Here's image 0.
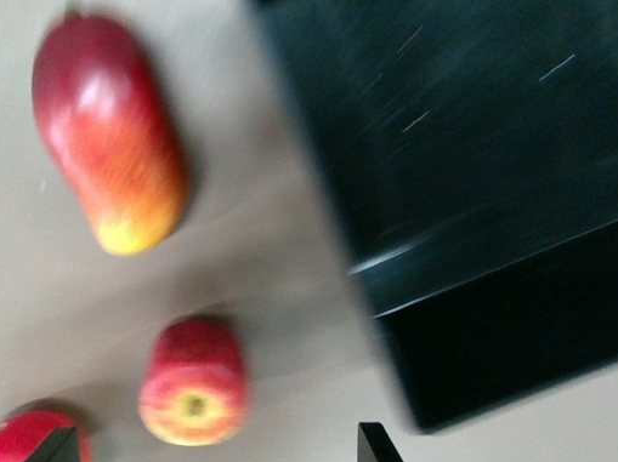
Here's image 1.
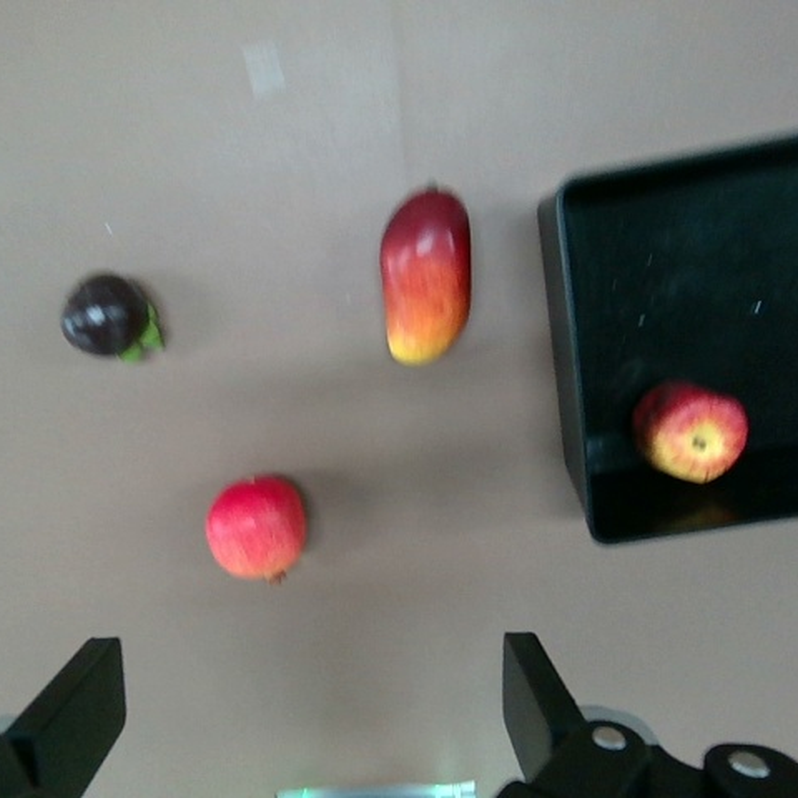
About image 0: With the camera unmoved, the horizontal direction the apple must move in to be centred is right.
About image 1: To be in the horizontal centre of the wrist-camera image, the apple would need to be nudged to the left.
